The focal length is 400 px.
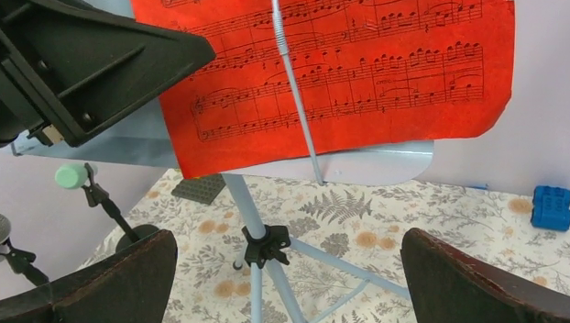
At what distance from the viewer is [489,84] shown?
21.6 cm

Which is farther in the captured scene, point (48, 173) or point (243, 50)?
point (48, 173)

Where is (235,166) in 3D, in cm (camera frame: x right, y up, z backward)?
(-3.4, -0.4, -27.5)

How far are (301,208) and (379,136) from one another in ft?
2.058

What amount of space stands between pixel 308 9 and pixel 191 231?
737 millimetres

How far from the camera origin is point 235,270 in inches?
30.50

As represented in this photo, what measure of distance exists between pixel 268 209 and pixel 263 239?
1.390 ft

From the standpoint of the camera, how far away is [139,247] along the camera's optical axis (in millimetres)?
118

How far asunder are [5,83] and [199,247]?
697mm

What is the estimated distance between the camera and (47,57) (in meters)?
0.198

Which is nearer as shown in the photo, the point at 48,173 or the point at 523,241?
the point at 523,241

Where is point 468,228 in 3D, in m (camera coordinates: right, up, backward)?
(0.338, -0.124, -0.716)

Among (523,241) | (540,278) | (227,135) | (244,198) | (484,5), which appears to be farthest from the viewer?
(523,241)

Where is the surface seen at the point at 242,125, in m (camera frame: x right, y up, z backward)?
(-0.028, 0.024, -0.267)

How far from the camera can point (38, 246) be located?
85.0 cm

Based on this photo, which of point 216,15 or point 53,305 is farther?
point 216,15

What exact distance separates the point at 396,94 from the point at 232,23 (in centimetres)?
10.7

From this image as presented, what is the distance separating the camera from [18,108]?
7.57 inches

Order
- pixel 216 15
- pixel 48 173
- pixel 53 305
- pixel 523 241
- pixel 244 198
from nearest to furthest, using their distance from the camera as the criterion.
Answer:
pixel 53 305 < pixel 216 15 < pixel 244 198 < pixel 523 241 < pixel 48 173

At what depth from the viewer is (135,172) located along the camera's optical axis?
1062 millimetres

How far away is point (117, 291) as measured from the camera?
98mm

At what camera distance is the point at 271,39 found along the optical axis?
0.243 metres

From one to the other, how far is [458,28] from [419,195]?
63.9 cm
